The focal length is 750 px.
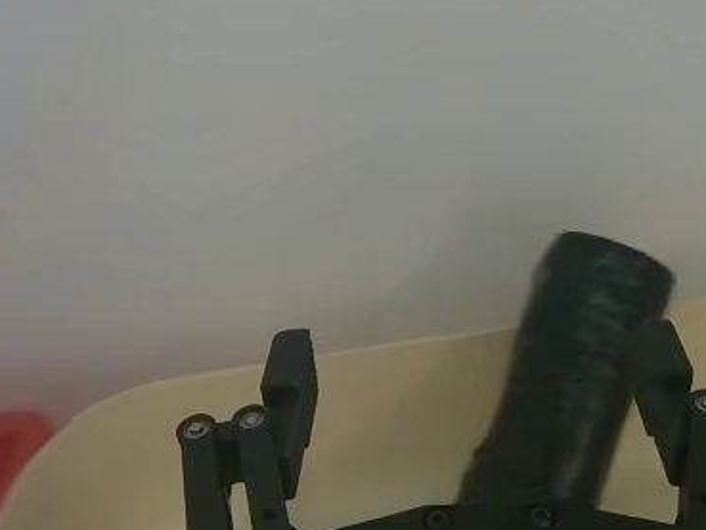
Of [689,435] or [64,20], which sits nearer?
[689,435]

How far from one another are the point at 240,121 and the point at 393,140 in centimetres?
6.0

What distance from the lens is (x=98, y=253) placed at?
1.083 ft

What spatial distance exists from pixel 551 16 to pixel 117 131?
0.17m

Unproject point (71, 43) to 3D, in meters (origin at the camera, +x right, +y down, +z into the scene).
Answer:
(-0.098, -0.078, 0.270)

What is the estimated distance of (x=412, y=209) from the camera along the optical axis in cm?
32.1

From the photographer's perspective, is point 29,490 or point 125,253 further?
point 125,253

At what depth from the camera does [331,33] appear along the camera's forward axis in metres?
0.27

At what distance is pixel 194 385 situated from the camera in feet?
1.03

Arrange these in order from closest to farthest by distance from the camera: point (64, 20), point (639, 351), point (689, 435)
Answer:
1. point (689, 435)
2. point (639, 351)
3. point (64, 20)

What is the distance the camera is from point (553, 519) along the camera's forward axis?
4.68 inches

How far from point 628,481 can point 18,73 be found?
0.957 ft

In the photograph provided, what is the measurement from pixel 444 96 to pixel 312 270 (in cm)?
9.9

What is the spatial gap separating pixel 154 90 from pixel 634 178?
0.20 meters

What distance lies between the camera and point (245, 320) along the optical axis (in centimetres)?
35.3

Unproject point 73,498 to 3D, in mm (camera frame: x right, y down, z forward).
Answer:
(-106, 89, 309)

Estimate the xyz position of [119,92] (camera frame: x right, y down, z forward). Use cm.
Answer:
(-8.5, -6.4, 28.3)

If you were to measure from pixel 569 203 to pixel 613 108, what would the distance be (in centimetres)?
4.8

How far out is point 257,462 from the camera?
0.15m

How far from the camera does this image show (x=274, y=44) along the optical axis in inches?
10.76

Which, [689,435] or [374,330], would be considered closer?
[689,435]

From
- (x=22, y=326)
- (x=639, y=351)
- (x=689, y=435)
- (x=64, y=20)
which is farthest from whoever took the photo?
(x=22, y=326)

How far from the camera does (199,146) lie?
0.30 metres
